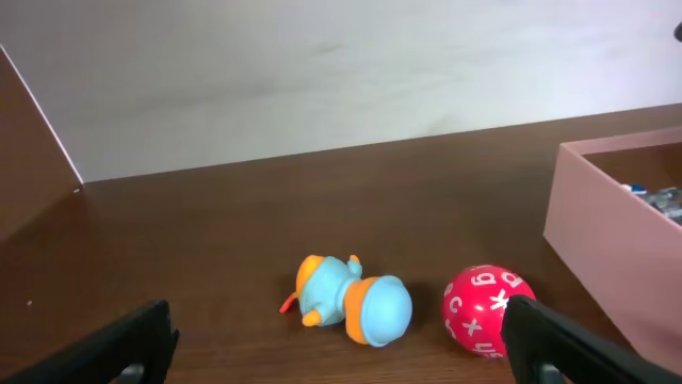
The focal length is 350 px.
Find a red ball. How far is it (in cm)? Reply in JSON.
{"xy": [480, 291], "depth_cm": 23.7}
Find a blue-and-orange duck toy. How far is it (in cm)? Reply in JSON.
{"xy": [370, 302], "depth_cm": 25.3}
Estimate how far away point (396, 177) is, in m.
0.499
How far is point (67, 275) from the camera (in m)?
0.418
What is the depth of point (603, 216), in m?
0.251
